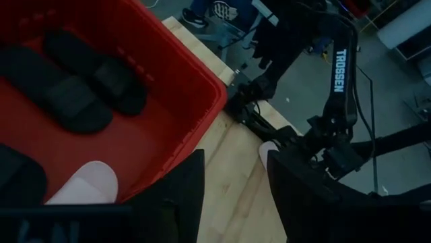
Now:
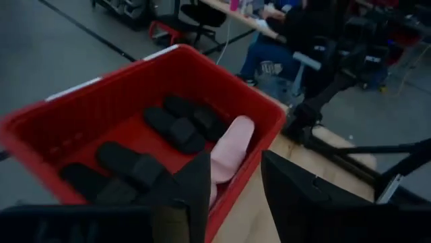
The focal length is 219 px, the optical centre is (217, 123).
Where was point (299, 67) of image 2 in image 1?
[255, 17]
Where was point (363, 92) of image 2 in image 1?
[308, 55]
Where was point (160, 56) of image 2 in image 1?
out of view
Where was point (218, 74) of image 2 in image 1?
[137, 15]
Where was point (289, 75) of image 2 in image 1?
[243, 25]
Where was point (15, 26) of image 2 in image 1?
out of view
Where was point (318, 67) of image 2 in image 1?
[275, 22]
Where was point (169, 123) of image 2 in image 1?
[49, 83]
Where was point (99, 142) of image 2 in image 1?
out of view
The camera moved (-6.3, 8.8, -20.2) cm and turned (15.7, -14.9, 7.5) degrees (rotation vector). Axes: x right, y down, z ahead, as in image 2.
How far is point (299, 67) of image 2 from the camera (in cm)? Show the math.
In image 1: (255, 17)
Lens distortion: small
Without the rotation = (255, 17) rotated by (-15.7, 14.9, -7.5) degrees = (301, 72)
Shift in y = 72 - 67 = 5 px, too small to triangulate
Estimated depth ≈ 195.1 cm
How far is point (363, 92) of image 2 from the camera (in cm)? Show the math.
In image 1: (308, 55)
Lens distortion: small
Without the rotation = (308, 55) rotated by (-15.7, 14.9, -7.5) degrees = (369, 96)
Shift in x = 369 - 363 = 6 px, too small to triangulate
Estimated depth ≈ 347.6 cm
